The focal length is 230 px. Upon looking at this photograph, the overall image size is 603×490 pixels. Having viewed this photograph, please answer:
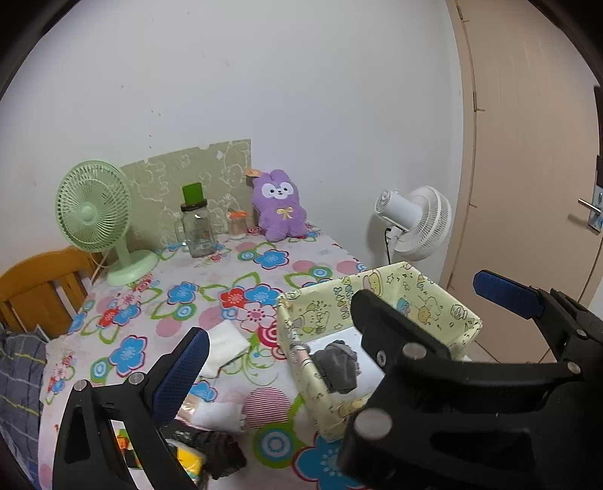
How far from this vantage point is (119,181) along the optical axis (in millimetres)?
350

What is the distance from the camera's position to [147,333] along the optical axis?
0.328m

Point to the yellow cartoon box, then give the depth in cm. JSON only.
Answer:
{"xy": [320, 313], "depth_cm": 28.7}

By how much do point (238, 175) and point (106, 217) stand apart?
0.404m

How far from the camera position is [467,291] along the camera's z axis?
1.074 meters

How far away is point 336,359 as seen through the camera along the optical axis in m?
0.234

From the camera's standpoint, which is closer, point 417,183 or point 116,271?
point 116,271

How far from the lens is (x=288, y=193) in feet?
2.068

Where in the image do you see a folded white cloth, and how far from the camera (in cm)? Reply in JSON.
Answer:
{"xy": [226, 342], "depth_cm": 29.3}

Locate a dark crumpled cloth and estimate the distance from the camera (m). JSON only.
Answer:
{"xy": [218, 452], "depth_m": 0.144}

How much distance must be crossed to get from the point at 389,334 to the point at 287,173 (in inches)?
27.76

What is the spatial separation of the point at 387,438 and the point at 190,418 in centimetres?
24.9

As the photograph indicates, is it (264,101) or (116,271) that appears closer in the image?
(116,271)

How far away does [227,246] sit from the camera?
0.610 m

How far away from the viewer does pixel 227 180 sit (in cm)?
63.9

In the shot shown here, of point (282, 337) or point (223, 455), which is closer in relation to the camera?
point (223, 455)

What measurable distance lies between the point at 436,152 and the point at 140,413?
1205 mm

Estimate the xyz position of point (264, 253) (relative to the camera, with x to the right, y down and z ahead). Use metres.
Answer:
(-0.098, -0.026, 0.567)

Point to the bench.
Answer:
(47,289)

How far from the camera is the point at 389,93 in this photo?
671mm

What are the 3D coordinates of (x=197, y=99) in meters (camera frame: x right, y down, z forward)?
(-0.303, -0.464, 0.484)

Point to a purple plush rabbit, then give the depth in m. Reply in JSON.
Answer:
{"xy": [280, 206], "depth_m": 0.609}
